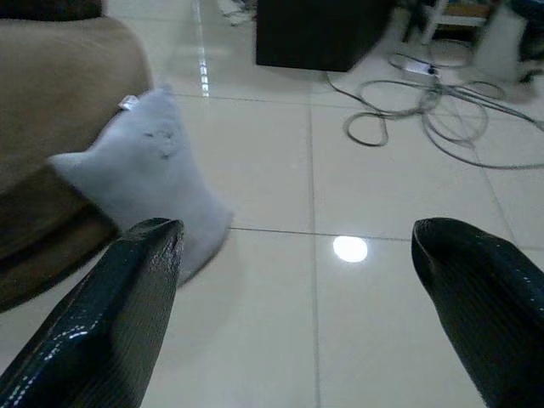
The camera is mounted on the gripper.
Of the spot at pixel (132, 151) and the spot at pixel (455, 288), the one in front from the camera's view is the spot at pixel (455, 288).
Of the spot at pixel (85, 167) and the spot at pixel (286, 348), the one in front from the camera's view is the spot at pixel (85, 167).
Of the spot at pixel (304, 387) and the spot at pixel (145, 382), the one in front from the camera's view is the spot at pixel (145, 382).
